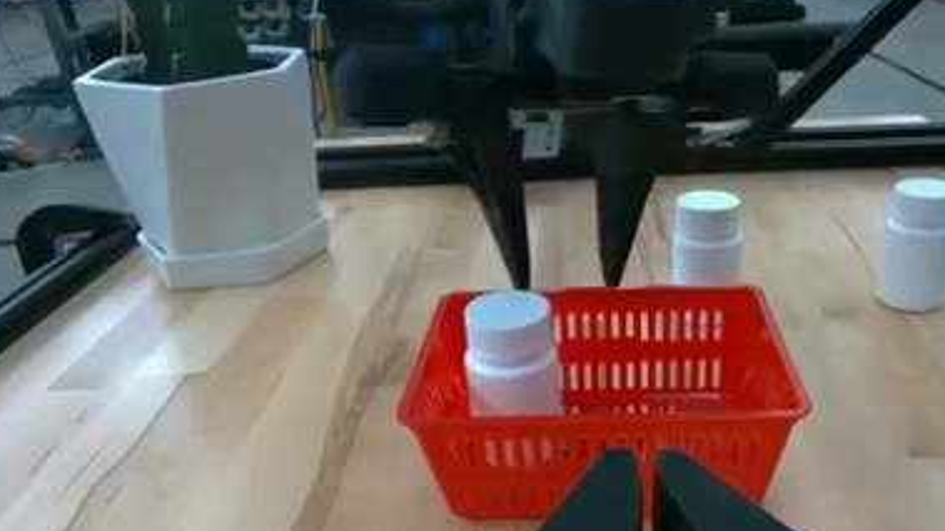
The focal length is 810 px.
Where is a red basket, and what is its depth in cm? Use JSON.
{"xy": [679, 377], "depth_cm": 40.5}
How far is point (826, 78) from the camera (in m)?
0.730
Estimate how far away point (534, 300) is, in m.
0.344
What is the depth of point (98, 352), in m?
0.481
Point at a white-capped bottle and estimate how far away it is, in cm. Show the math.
Position in the image: (706, 240)
Edges: (674, 238), (741, 238)
Span in pixels = 741 - 674 = 67 px
Actual span ≈ 3.8 cm
Distance = focal length * actual span / span in pixels = 810 * 3.8 / 67 = 45.9 cm
